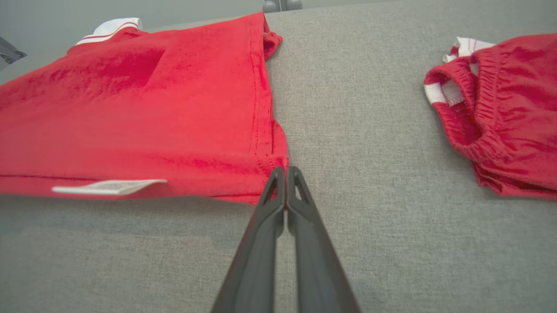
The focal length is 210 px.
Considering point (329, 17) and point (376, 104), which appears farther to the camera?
point (329, 17)

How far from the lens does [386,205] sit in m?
0.17

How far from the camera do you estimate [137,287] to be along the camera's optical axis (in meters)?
0.18

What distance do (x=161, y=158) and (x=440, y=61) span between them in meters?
0.30

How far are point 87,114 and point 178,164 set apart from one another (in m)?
0.15

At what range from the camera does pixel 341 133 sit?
0.20m

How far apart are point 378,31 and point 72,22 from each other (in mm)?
926

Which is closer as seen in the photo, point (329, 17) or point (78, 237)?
point (78, 237)

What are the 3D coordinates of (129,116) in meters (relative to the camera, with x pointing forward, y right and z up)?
(0.226, -0.159, 0.043)

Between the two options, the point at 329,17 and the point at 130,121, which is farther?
the point at 329,17

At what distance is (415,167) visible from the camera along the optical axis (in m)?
0.18

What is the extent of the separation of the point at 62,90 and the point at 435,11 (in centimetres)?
49.0

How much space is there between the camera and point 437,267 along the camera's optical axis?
0.493 feet

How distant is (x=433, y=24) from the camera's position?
26.0 cm

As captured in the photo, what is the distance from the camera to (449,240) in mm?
155

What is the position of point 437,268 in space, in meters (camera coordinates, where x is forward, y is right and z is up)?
(0.150, 0.114, -0.081)

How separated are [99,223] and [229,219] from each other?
0.434ft

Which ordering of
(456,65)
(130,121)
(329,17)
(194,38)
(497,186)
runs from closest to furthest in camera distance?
(497,186) < (456,65) < (130,121) < (194,38) < (329,17)

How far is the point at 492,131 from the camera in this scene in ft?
0.49

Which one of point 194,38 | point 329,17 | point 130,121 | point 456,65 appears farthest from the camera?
point 329,17

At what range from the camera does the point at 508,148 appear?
0.463ft

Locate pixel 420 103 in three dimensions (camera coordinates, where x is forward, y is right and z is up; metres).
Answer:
(0.205, 0.138, 0.052)

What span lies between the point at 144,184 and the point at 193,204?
0.04 m
